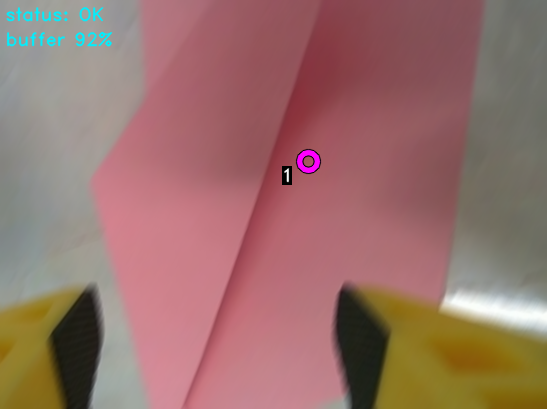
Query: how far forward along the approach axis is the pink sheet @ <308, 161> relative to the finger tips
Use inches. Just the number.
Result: 1.6
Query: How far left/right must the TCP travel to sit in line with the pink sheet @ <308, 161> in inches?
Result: 1.0 right
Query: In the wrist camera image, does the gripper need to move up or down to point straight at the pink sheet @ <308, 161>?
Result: up
